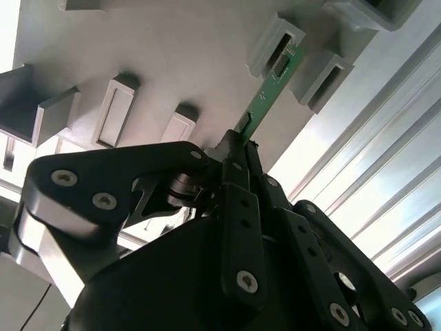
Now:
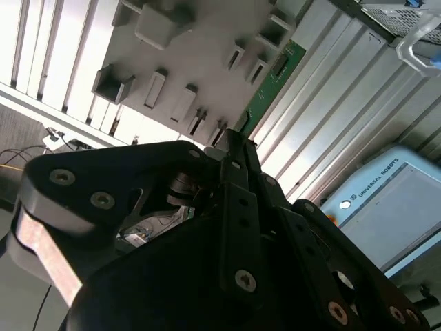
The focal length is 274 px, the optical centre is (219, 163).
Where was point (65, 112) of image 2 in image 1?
out of view
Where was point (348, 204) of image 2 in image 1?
out of view
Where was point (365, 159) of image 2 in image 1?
out of view
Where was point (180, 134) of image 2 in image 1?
hidden
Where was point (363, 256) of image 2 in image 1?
on the gripper
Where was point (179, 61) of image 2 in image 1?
[161, 58]
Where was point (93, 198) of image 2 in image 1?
on the gripper
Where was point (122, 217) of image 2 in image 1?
on the gripper
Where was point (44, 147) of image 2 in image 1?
hidden
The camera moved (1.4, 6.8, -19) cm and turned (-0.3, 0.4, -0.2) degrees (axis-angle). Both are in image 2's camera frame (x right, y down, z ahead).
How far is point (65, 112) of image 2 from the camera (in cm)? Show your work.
In image 1: out of view, so can't triangulate
Estimated depth ≈ 43.4 cm
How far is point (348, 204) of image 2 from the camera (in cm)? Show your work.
In image 1: out of view, so can't triangulate
Estimated depth ≈ 44.4 cm
